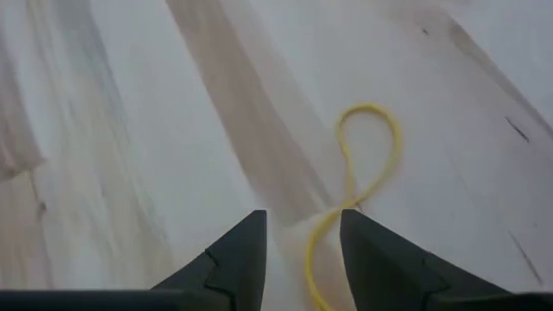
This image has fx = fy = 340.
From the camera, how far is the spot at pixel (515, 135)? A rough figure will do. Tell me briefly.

0.15 metres or so.

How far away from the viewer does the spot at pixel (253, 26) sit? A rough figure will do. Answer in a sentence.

It's 0.19 metres away.

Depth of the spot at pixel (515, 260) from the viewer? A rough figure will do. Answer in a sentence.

The spot at pixel (515, 260) sits about 0.13 metres away.

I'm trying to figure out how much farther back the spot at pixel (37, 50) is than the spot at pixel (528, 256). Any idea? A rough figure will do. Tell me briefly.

0.07 metres more distance.

